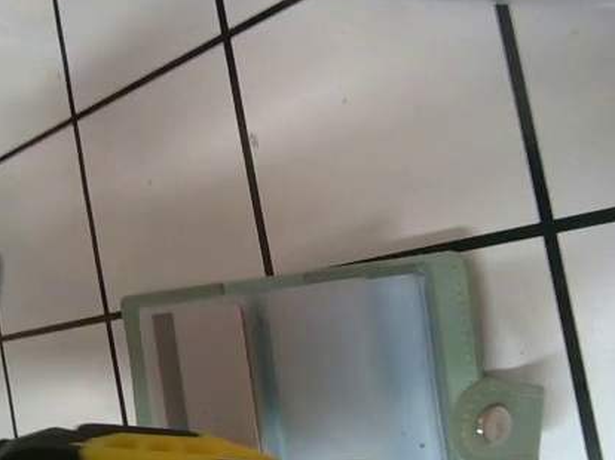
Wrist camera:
- What's the depth to the card holder at x=354, y=362? Give it in centimetres.
- around 19.6 centimeters
- What's the depth to pixel x=181, y=419? Give it in centimetres.
- around 23.6 centimeters
- What's the depth to pixel x=239, y=129? Give it in centimetres.
- around 23.3 centimeters
- What's the depth to pixel x=184, y=324? Give it in centimetres.
- around 23.7 centimeters
- What's the depth to pixel x=388, y=389? Give it in centimetres.
- around 19.0 centimeters
- What's the depth to pixel x=48, y=368? Give it in centimetres.
- around 30.1 centimeters
- How far do you reckon the card holder at x=354, y=362 is from pixel x=119, y=239? Give it in centimetres.
- around 13.4 centimeters
